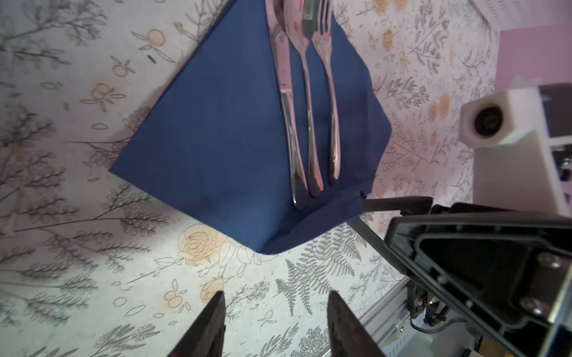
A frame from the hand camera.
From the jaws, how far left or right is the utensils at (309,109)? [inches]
Right 1.2 inches
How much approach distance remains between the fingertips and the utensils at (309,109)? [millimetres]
About 123 millimetres
